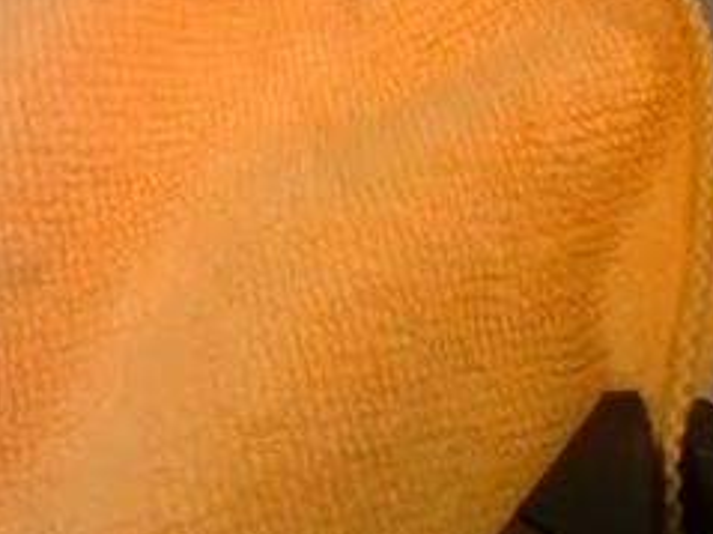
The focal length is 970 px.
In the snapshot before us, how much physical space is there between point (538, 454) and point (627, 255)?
0.026 meters

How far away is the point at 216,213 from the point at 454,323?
33 mm

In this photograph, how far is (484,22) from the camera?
123 millimetres

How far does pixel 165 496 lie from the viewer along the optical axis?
0.352ft

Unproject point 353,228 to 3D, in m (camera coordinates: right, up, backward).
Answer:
(0.000, 0.004, -0.112)

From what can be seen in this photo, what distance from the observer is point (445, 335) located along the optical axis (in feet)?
0.355

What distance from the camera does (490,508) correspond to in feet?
0.343

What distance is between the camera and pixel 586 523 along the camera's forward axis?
7.2 centimetres

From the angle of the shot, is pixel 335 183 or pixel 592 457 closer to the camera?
pixel 592 457

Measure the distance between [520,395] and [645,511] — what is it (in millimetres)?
33

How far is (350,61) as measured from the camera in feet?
0.420

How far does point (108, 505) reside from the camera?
110mm

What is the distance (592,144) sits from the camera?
0.360 feet

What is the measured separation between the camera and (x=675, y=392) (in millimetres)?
100

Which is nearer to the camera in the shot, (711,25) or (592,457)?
(592,457)

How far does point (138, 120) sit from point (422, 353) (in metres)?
0.049

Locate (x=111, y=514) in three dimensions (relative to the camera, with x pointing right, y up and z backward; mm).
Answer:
(-25, -26, -109)

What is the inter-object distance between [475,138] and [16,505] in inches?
2.56

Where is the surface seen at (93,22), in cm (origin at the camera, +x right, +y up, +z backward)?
(-3.2, 3.1, -13.2)
